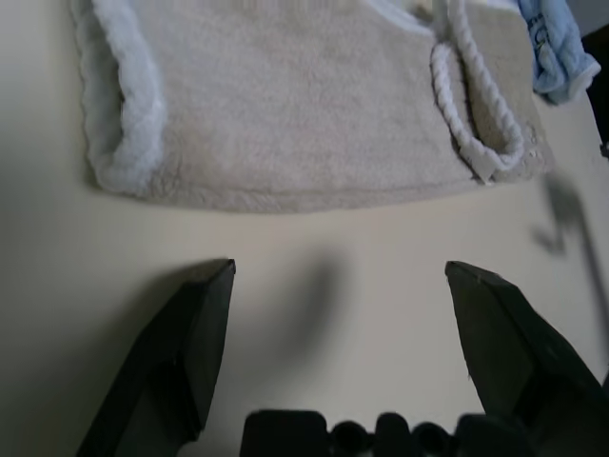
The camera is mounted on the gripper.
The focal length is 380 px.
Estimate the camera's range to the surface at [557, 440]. Roughly 2.8 in
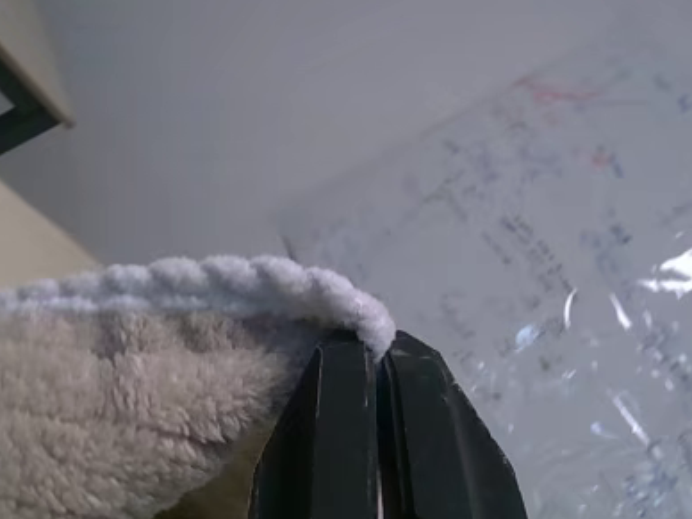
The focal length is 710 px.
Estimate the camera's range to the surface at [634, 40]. Roughly 51.5 in
